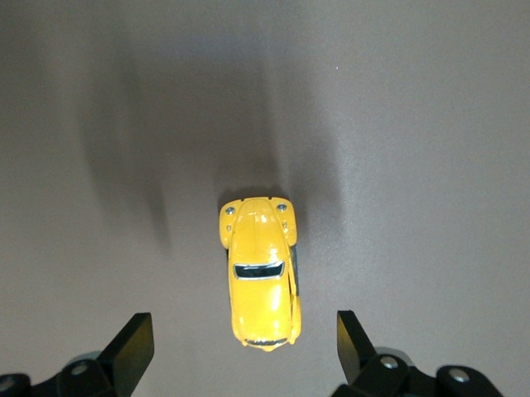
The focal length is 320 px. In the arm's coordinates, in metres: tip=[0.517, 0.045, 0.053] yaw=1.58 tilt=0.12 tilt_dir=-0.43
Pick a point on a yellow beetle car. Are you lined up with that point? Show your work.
Yellow beetle car: pixel (260, 271)
Going straight down, the gripper lands at: (248, 303)
Gap right in the image: about 0.006 m
Gap up in the image: about 0.019 m
Image right, in the arm's axes = (cos(yaw), sin(yaw)) = (cos(1.58), sin(1.58)) = (-0.009, 1.000)
Image up, in the arm's axes = (-sin(yaw), cos(yaw)) = (-1.000, -0.009)
Move = gap right * image right + gap up * image up = 0.006 * (-0.009, 1.000) + 0.019 * (-1.000, -0.009) = (-0.019, 0.006) m
New position = tip + move = (0.517, 0.045) + (-0.019, 0.006) = (0.498, 0.051) m
Distance to move = sqrt((-0.019)^2 + 0.006^2) = 0.01992 m
Lined up (within 0.02 m)? 0.01992 < 0.02, so yes
